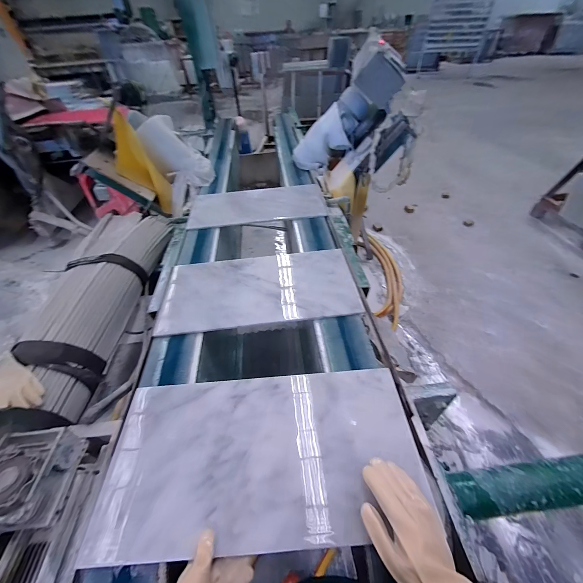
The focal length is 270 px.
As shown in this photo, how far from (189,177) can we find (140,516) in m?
1.322

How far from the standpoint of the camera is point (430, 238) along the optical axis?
239.5cm

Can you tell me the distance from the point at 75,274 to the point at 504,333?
7.127 feet

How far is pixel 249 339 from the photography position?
119.6 cm

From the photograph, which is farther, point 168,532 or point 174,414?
point 174,414

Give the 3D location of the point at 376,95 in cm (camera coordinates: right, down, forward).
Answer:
(34.8, -80.2, 111.3)

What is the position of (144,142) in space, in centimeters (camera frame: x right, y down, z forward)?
(-67.4, -68.5, 125.0)

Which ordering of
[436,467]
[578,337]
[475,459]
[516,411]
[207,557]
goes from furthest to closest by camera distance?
[578,337] → [516,411] → [475,459] → [436,467] → [207,557]

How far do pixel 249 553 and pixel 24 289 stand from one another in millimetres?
2162

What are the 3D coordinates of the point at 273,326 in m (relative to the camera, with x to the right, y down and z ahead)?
(-0.091, 0.170, 1.334)

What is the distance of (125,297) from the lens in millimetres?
1002

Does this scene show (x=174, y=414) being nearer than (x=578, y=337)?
Yes

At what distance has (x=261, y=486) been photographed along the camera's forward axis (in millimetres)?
499

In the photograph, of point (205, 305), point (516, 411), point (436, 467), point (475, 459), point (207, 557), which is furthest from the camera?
point (516, 411)

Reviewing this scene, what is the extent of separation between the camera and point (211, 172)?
146.1cm

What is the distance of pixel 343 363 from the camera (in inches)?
26.77

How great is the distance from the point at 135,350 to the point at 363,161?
131.7 cm

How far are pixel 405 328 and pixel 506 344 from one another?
1.837 ft

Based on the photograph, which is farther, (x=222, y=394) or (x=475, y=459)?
(x=475, y=459)

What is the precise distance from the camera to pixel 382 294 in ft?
6.024

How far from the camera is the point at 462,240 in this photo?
7.535 ft

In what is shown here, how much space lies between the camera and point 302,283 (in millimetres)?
872

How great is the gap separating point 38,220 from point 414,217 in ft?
10.031
